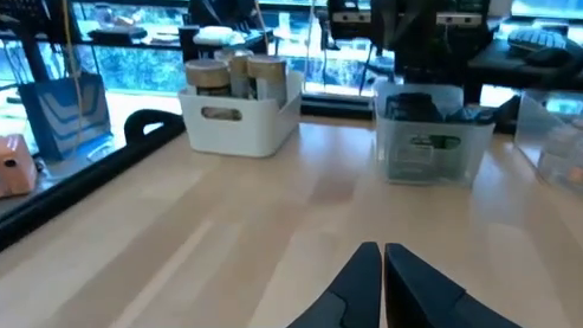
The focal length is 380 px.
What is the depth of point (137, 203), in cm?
41.5
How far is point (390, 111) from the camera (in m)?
0.469
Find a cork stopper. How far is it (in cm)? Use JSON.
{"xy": [207, 72], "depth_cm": 50.1}
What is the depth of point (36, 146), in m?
2.337
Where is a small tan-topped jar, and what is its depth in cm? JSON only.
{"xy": [267, 77], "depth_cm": 55.4}
